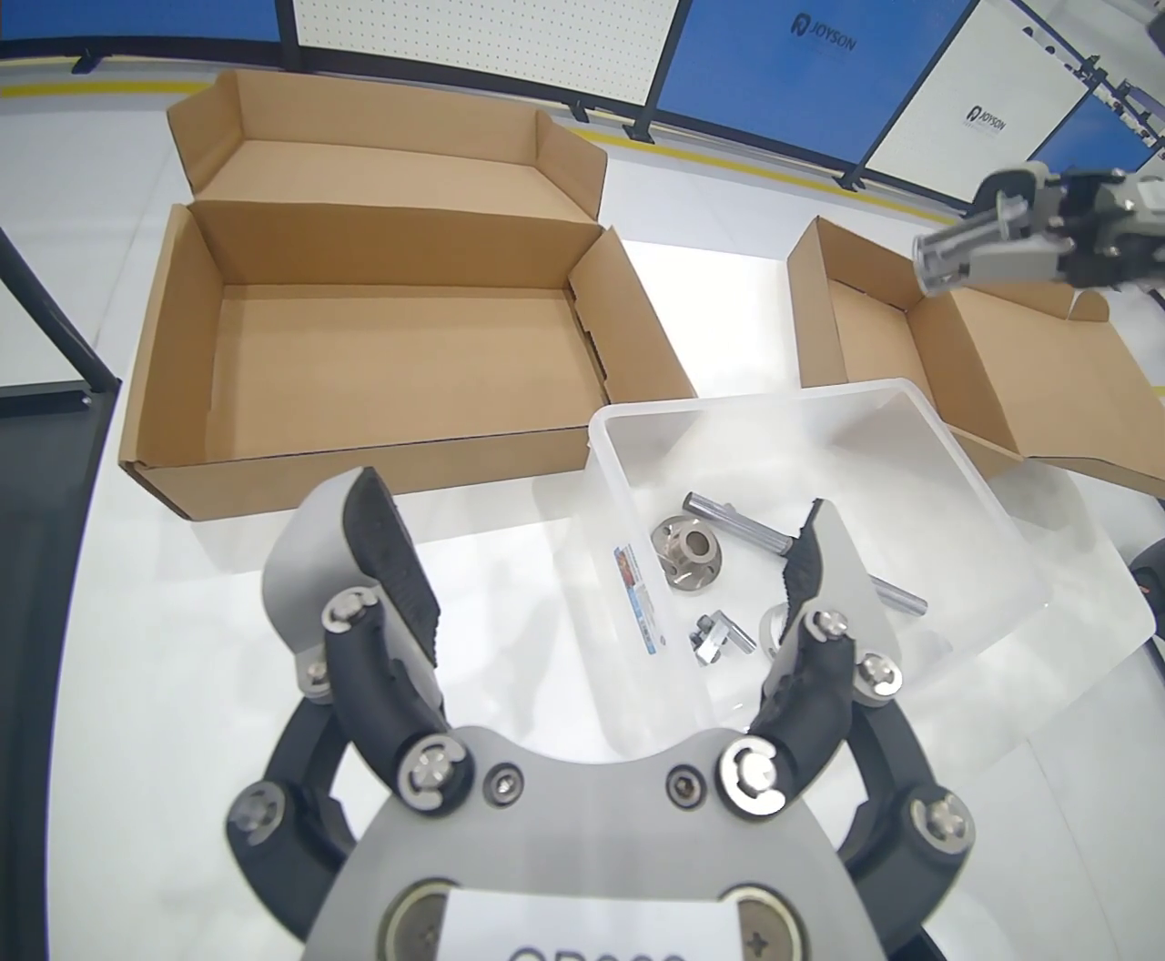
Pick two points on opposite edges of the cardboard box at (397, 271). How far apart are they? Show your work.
True span ≈ 33.4 cm
Edges: (148, 305), (619, 241)
Span in the image = √((619 - 148)² + (305 - 241)²) = 475 px
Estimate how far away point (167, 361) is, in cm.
23.7
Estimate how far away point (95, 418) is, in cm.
44.0
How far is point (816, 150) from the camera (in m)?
2.011
